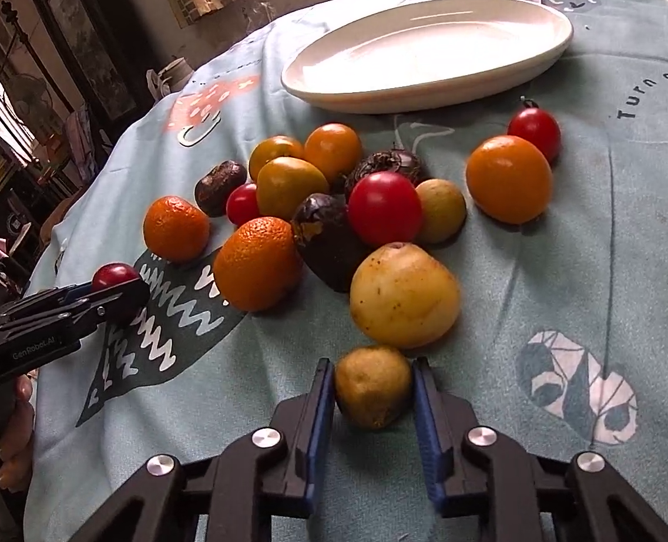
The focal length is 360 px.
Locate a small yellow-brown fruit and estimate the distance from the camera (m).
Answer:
(373,385), 0.107 m

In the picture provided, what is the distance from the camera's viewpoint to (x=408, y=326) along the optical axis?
0.372 ft

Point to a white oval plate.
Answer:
(428,53)

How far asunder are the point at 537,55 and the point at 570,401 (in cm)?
19.6

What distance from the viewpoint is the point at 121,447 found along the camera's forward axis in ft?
0.499

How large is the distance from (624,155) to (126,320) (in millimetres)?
319

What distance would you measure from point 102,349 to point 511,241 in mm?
262

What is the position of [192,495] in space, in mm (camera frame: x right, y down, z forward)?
(-33, 49, 65)

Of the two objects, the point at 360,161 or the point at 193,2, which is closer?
the point at 360,161

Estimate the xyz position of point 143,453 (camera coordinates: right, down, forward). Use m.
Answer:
(-0.097, 0.088, 0.144)

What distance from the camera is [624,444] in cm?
7.3

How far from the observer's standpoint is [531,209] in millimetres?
130

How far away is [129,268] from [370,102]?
196 mm

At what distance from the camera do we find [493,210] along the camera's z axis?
0.457 feet

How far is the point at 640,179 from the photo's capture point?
11.9 centimetres

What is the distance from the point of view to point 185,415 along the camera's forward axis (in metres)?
0.150

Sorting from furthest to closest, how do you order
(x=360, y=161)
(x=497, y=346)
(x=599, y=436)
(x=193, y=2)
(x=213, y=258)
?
(x=193, y=2)
(x=213, y=258)
(x=360, y=161)
(x=497, y=346)
(x=599, y=436)

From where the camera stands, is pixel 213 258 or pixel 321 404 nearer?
pixel 321 404

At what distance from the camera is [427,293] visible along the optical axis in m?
0.112
